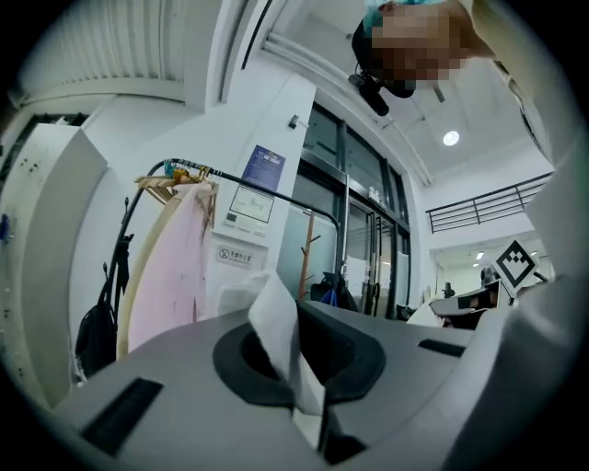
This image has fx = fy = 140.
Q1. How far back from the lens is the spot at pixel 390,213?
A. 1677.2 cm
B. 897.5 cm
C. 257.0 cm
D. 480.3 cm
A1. C

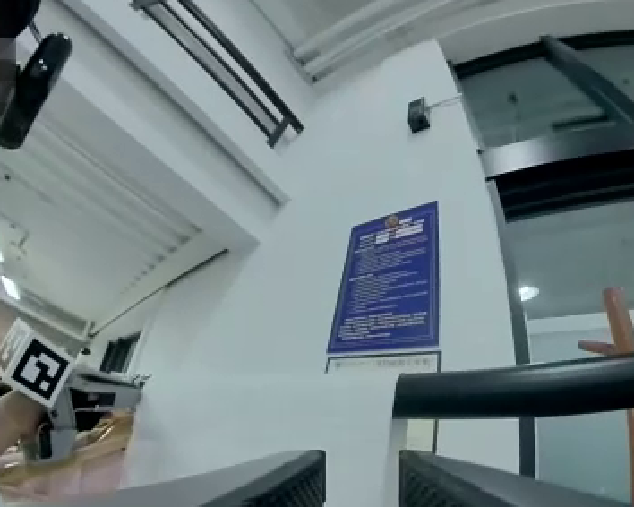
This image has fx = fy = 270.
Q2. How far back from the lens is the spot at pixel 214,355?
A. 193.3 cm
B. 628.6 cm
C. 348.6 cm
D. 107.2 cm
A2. D

